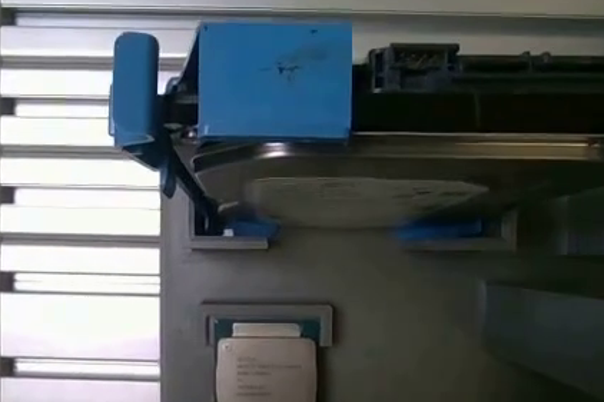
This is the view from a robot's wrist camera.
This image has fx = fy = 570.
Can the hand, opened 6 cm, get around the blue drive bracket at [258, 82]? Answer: Yes
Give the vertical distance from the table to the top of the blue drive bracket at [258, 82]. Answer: The top of the blue drive bracket at [258, 82] is 15.8 cm above the table.
